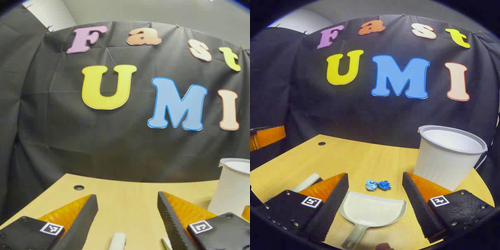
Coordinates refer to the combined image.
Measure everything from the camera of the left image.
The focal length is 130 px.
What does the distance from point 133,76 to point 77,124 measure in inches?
18.43

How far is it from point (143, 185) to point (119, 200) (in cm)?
21.6

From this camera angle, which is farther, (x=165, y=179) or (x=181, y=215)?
(x=165, y=179)

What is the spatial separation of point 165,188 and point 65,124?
0.73 meters

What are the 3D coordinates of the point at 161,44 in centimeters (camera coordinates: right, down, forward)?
(25.5, -66.8, 75.0)

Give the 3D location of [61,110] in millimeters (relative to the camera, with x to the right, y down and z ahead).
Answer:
(-400, -114, 757)

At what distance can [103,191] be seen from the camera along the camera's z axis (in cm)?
56.5

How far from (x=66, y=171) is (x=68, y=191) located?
9.37 inches

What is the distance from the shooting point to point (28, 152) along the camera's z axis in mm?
753

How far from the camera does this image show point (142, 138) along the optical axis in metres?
0.72

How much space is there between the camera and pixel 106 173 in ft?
2.37

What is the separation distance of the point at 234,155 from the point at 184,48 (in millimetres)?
965

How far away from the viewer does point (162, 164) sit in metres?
0.71

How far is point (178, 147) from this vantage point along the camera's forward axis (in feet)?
2.32

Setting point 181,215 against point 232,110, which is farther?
point 232,110

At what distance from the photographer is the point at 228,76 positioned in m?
0.70

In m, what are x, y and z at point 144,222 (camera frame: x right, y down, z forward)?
(0.071, 0.396, 0.342)

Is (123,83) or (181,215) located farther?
(123,83)

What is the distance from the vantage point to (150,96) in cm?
73.0

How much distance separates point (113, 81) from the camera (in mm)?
748

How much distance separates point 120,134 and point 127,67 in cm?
47.3
